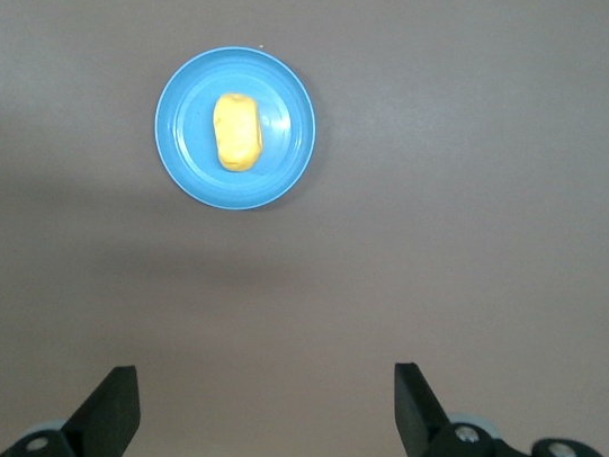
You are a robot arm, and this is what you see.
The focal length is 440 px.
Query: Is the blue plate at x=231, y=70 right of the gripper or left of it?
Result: left
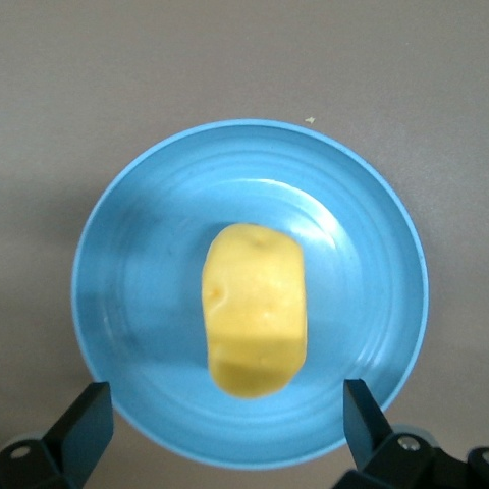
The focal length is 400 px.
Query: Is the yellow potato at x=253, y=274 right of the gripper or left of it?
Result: right
